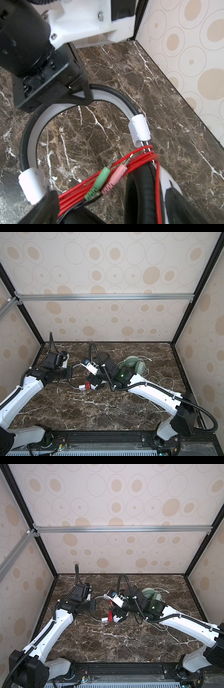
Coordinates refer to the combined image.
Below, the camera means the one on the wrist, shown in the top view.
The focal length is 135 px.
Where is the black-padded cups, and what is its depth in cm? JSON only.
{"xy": [141, 198], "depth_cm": 13.5}
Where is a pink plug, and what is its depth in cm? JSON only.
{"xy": [115, 176], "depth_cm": 14.4}
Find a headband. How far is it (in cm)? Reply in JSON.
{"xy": [116, 97], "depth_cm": 20.2}
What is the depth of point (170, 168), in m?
0.396
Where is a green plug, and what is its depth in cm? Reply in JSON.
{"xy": [99, 182], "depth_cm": 13.8}
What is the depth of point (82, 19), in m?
0.127
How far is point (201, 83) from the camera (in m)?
0.511
